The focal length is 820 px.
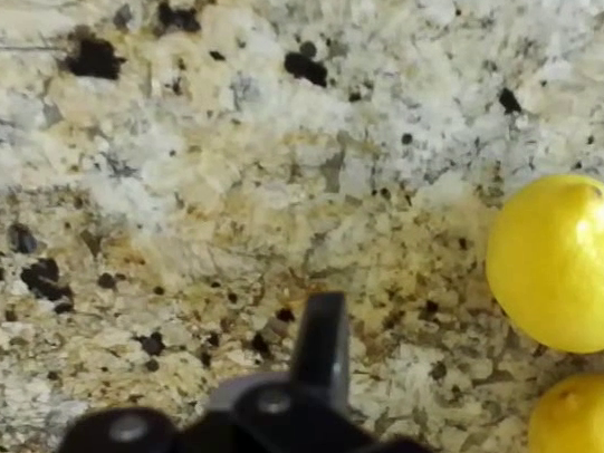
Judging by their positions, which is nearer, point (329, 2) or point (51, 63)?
point (329, 2)

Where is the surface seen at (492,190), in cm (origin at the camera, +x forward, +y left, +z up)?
(31.7, -7.5, 1.4)

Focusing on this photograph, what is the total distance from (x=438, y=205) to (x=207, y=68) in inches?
4.02

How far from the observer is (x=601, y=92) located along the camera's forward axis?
298 millimetres

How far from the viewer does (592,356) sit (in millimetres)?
336

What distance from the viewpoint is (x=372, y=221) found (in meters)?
0.33

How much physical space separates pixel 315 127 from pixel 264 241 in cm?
5.2

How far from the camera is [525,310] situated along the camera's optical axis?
284 mm

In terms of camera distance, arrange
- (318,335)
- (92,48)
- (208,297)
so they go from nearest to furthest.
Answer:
(318,335) → (92,48) → (208,297)

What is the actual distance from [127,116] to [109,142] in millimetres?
13

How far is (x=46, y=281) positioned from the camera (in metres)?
0.36

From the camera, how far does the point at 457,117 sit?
0.31 meters

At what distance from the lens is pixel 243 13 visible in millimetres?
307

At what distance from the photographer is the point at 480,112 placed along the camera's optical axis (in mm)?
307

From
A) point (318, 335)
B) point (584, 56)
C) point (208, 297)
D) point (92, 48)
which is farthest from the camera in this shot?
point (208, 297)

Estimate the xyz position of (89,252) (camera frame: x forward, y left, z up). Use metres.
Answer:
(0.349, 0.085, -0.011)

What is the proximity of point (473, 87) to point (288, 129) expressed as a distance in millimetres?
73

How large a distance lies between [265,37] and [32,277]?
0.460 ft

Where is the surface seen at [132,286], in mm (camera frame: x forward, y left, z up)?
(352, 69, -25)

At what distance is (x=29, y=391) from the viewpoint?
0.38m

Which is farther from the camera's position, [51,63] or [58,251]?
[58,251]
